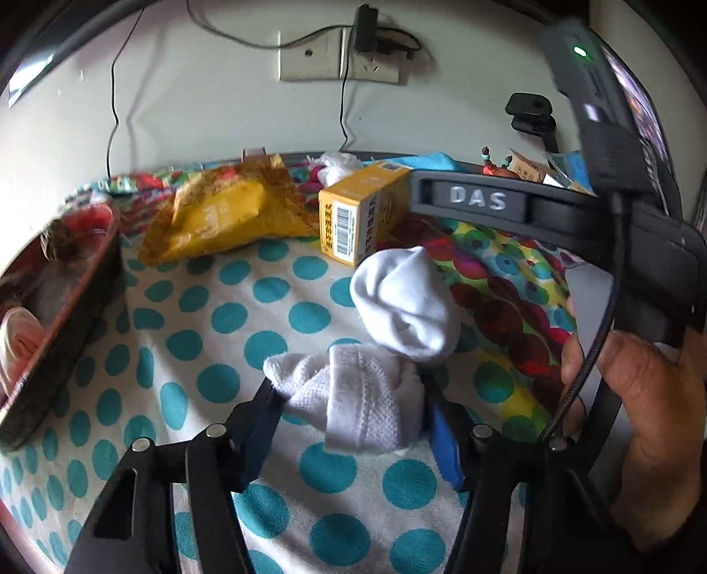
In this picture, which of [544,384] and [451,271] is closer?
[544,384]

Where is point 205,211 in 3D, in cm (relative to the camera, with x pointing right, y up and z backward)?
(-11.3, 7.4, -18.5)

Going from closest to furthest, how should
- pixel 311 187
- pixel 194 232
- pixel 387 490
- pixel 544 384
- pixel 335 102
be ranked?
pixel 387 490 → pixel 544 384 → pixel 194 232 → pixel 311 187 → pixel 335 102

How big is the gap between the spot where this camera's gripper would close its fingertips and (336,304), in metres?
0.049

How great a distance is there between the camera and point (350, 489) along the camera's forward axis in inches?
3.81

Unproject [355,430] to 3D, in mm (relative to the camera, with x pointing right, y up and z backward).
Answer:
(2, -45, -89)

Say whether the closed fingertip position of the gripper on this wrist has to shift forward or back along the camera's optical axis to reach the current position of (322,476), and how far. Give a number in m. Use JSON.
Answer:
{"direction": "back", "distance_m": 0.031}

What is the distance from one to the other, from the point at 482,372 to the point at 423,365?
0.044 metres

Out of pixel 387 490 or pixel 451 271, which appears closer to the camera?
pixel 387 490

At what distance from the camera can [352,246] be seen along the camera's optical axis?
0.577 ft

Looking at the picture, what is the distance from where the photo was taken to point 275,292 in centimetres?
16.9

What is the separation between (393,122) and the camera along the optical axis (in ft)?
1.138

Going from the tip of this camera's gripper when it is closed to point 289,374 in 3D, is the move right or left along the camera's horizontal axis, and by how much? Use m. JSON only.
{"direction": "left", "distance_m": 0.023}

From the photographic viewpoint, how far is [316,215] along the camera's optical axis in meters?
0.226

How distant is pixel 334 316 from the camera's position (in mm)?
159

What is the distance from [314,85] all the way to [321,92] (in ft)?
0.053

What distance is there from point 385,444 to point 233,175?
8.71 inches

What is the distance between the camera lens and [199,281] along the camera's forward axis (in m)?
0.174

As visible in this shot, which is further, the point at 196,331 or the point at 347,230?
the point at 347,230

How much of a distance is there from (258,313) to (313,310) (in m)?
0.034

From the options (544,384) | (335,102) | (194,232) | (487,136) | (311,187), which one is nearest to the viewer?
(544,384)

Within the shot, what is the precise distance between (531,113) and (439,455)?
1.481 feet

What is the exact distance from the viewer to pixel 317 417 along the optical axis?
0.095 meters

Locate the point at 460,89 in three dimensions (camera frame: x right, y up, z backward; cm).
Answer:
(17.4, 33.4, -29.8)

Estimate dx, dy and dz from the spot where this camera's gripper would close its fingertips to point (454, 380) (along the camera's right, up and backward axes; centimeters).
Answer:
(5.6, -0.6, -0.2)

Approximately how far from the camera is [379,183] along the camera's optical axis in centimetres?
17.2

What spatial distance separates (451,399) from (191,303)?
16.8 centimetres
